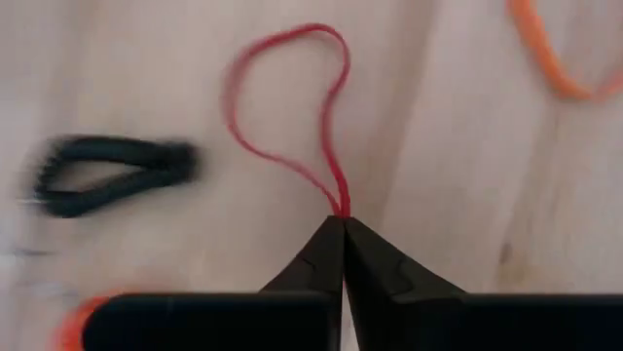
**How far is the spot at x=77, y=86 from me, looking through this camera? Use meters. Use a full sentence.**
The spot at x=77, y=86 lies at roughly 0.126 metres from the camera.

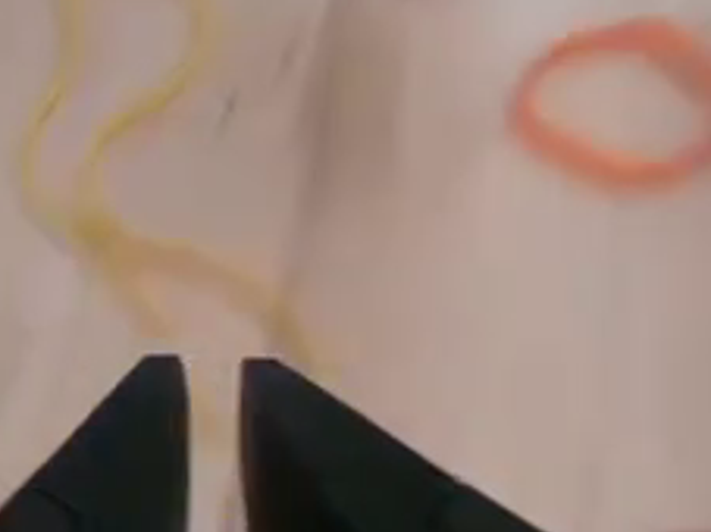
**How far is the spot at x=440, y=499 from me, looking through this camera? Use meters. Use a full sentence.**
The spot at x=440, y=499 lies at roughly 0.076 metres from the camera.

